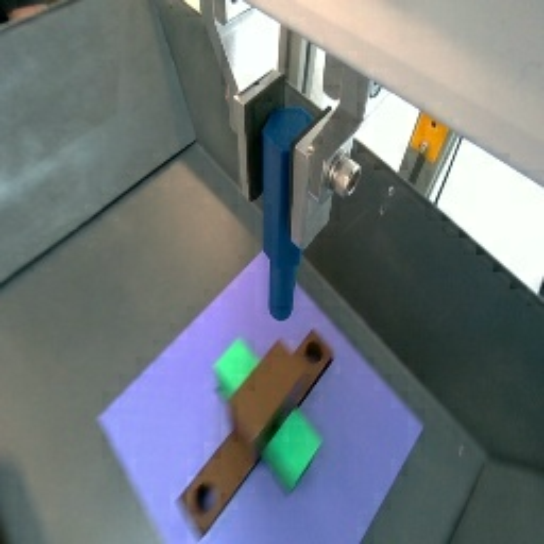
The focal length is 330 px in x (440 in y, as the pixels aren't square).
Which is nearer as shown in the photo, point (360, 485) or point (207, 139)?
point (360, 485)

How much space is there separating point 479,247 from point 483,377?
0.367ft

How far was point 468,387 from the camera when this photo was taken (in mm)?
366

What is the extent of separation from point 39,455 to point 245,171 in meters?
0.363

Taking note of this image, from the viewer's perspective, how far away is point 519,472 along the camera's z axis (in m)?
0.342

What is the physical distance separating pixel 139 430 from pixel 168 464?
39mm

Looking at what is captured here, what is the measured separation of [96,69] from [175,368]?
0.366 metres

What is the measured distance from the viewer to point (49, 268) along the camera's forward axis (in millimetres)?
451

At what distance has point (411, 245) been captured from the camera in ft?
1.192

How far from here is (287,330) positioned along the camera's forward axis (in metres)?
0.370

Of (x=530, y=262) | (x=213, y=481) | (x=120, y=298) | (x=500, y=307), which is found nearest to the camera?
(x=213, y=481)

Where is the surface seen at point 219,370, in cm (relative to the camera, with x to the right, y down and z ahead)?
(-4.1, 6.6, 29.3)

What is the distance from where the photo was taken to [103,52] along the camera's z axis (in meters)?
0.489

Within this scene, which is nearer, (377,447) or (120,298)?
(377,447)

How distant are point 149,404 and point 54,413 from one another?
13.4 centimetres

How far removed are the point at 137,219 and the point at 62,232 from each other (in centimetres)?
10.2

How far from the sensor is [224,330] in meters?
0.366

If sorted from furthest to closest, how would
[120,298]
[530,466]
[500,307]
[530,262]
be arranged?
1. [530,262]
2. [120,298]
3. [530,466]
4. [500,307]

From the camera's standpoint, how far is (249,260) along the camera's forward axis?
0.471 m

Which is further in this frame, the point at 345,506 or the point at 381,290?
the point at 381,290

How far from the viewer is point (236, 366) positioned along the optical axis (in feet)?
0.964

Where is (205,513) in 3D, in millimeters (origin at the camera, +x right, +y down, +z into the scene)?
(-53, 157, 285)

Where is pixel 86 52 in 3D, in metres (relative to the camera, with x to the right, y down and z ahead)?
(-0.262, -0.240, 0.478)
